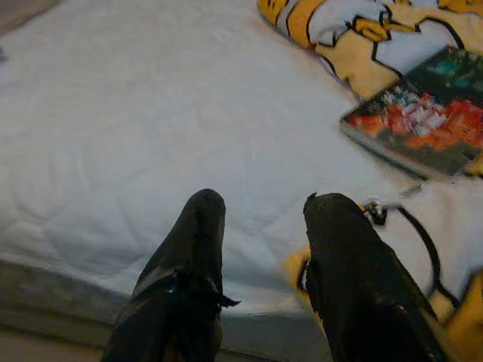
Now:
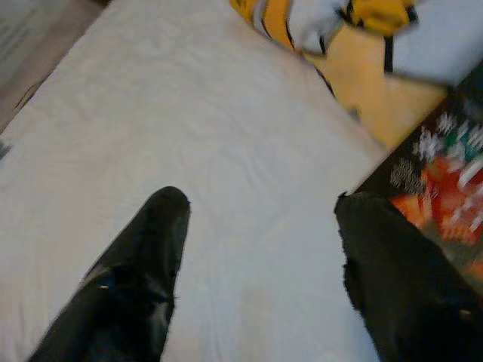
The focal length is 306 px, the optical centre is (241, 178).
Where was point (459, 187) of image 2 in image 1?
[401, 114]
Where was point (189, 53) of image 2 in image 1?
[213, 30]
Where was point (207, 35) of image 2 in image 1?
[229, 22]
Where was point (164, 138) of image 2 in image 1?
[194, 78]
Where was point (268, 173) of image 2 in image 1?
[283, 107]
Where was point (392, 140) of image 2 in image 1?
[369, 94]
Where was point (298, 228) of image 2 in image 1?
[305, 135]
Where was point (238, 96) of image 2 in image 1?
[259, 64]
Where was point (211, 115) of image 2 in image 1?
[237, 71]
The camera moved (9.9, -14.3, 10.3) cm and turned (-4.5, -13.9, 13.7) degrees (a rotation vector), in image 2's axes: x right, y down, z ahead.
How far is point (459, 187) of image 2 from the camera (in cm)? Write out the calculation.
Same point in image 1: (401, 114)
Lens distortion: small
Without the rotation = (401, 114) rotated by (4.5, 13.9, -13.7) degrees = (489, 21)
Parallax in y = 21 − 187 = -166 px
Pixels from centre = 21 − 178 = -157 px
Depth = (focal length × move down − pixels from centre × move ahead) / parallax = (306 × (-14.3) − (-157) × 10.3) / (-166) = (-4375.8 − (-1617.1)) / (-166) = -2758.7 / (-166) = 16.6 cm
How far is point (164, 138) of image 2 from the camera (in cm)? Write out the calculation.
Same point in image 1: (194, 78)
Lens distortion: small
Without the rotation = (194, 78) rotated by (4.5, 13.9, -13.7) degrees = (242, 58)
Parallax in y = 58 − 138 = -80 px
Pixels from centre = 58 − 178 = -120 px
Depth = (focal length × move down − pixels from centre × move ahead) / parallax = (306 × (-14.3) − (-120) × 10.3) / (-80) = (-4375.8 − (-1236)) / (-80) = -3139.8 / (-80) = 39.2 cm
